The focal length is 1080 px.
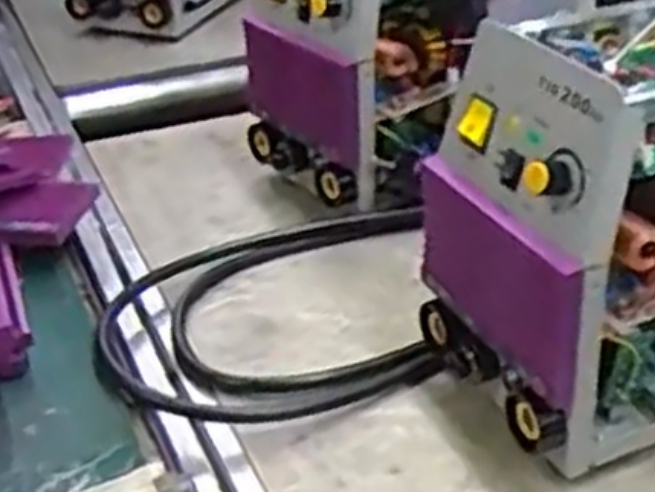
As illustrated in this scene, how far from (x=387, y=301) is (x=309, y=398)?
122 millimetres

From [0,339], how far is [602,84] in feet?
1.304

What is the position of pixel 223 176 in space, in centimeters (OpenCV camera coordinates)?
(-9.3, -6.3, 97.2)

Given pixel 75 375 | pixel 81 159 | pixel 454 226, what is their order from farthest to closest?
pixel 81 159 → pixel 75 375 → pixel 454 226

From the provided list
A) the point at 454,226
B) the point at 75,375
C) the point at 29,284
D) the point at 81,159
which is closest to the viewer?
the point at 454,226

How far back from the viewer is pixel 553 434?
615 millimetres

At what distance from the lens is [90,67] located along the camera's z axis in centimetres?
129.7

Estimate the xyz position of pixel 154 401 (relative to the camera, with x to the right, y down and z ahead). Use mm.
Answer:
(-107, 96, 681)

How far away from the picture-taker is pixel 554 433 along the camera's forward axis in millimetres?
615

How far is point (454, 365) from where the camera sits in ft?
2.203

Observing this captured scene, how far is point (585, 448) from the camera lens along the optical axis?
640 millimetres

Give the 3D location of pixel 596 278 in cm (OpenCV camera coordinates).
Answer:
(14.0, 1.7, 55.9)

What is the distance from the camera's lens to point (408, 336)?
759 mm

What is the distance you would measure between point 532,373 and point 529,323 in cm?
2.8

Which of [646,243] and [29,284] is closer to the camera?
[646,243]

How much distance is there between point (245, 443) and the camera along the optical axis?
678mm

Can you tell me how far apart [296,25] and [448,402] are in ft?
1.099

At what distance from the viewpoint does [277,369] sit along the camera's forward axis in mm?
734

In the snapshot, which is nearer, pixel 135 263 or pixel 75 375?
pixel 75 375

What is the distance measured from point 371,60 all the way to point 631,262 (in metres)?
0.305

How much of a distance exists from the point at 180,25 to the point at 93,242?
1.707 ft

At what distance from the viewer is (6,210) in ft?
2.721

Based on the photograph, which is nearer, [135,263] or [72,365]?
[72,365]
